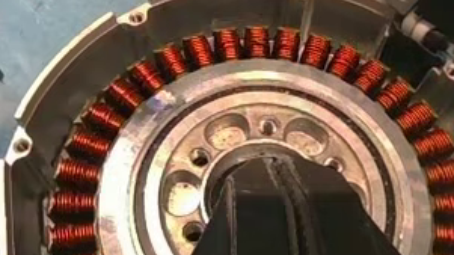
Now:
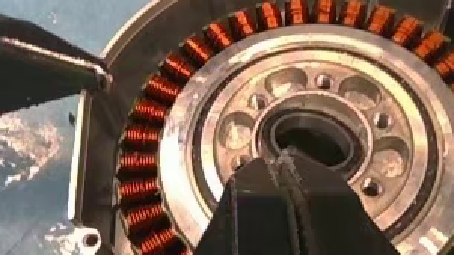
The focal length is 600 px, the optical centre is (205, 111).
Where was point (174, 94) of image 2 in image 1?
[105, 148]
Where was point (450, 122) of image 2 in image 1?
[401, 163]
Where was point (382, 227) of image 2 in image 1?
out of view
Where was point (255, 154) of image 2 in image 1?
[202, 213]
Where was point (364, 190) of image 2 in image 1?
hidden
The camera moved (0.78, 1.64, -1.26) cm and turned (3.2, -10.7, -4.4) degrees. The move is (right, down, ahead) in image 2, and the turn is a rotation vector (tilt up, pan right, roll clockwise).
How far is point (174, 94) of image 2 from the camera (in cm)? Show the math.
In image 1: (105, 148)
Lens distortion: small
Corrected for the turn = (105, 148) rotated by (-3.2, 10.7, 4.4) degrees = (214, 178)
Parallax in y = 178 - 94 = 84 px
Pixels from centre = 178 - 111 = 67 px
Depth = (focal length · move down - pixels from centre · move ahead) / parallax = (600 · 1.64 - 67 · (-1.26)) / 84 = (984 - (-84.42)) / 84 = 1068.42 / 84 = 12.7 cm
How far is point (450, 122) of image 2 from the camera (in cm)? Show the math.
In image 1: (401, 163)
Lens distortion: small
Corrected for the turn = (401, 163) rotated by (-3.2, 10.7, 4.4) degrees = (530, 224)
Parallax in y = 224 - 122 = 102 px
Pixels from centre = 224 - 111 = 113 px
Depth = (focal length · move down - pixels from centre · move ahead) / parallax = (600 · 1.64 - 113 · (-1.26)) / 102 = (984 - (-142.38)) / 102 = 1126.38 / 102 = 11.0 cm
